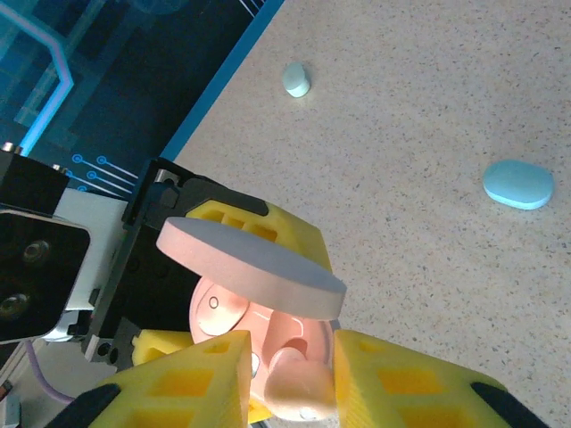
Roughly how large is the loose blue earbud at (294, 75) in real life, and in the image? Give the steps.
True size ≈ 5.9 cm
Edge pixels: (290, 63), (301, 96)
Apparent size = √((301 − 290)² + (96 − 63)²) = 35 px
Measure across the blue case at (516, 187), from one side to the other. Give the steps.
True size ≈ 4.4 cm
Edge pixels: (512, 207), (523, 162)
Apparent size = √((523 − 512)² + (207 − 162)²) = 46 px
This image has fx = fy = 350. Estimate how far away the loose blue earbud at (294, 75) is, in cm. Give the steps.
Distance = focal length × true size ÷ apparent size = 350 × 5.9 ÷ 35 = 59.0 cm
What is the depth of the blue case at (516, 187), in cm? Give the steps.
Distance = focal length × true size ÷ apparent size = 350 × 4.4 ÷ 46 = 33.5 cm
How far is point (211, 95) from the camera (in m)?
0.727
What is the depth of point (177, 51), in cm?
68.8
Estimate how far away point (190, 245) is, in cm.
9.2
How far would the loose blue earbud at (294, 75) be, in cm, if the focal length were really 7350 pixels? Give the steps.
Distance = focal length × true size ÷ apparent size = 7350 × 5.9 ÷ 35 = 1239.0 cm
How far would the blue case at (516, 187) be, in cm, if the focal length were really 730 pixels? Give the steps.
Distance = focal length × true size ÷ apparent size = 730 × 4.4 ÷ 46 = 69.8 cm
